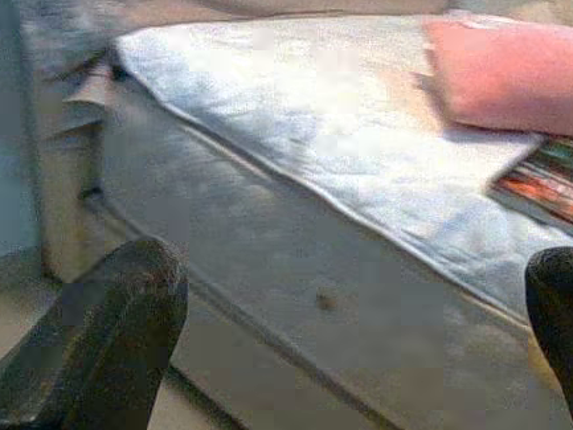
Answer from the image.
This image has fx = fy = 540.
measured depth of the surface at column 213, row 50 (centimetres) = 84.2
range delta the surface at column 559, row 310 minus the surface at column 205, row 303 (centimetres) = -76.6
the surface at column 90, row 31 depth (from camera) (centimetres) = 82.5
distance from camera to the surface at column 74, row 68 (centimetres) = 84.1
